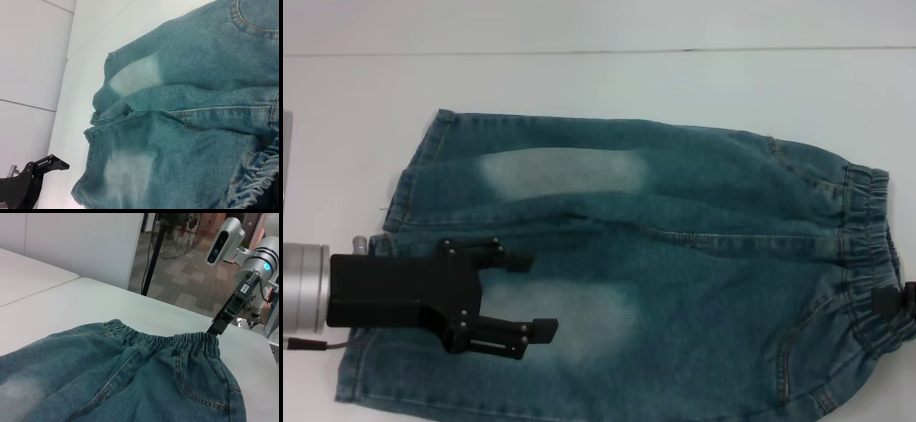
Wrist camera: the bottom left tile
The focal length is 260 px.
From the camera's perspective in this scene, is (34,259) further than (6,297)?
Yes

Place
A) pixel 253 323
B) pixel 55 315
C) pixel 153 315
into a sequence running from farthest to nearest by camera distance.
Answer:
pixel 253 323
pixel 153 315
pixel 55 315

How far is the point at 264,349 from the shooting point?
2.138 ft

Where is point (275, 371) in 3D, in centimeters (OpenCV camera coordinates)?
(28.9, 10.9, 56.0)

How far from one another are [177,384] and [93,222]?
62.5cm

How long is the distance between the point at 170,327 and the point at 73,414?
1.272ft

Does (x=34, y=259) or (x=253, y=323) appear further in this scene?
(x=253, y=323)

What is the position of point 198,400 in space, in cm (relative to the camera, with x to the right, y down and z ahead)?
(8.8, 11.6, 38.2)

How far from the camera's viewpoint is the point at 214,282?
385.1 centimetres

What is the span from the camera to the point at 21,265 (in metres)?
0.818

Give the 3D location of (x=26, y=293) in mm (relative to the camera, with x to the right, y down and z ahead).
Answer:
(-262, -62, 639)

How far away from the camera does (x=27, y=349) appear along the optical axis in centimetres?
37.0

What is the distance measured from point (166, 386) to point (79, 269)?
0.626 m

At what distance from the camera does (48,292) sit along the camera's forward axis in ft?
2.206

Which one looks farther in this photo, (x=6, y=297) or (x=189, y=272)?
(x=189, y=272)

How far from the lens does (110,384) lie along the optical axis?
1.181 feet

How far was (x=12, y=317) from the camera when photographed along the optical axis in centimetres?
51.9

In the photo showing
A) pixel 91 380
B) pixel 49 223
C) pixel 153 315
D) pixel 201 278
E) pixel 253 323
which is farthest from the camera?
pixel 201 278

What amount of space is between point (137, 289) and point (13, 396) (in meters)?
2.466

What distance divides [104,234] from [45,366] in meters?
0.590

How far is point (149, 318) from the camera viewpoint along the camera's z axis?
667mm

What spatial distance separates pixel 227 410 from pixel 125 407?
0.481ft

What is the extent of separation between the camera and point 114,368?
15.52 inches
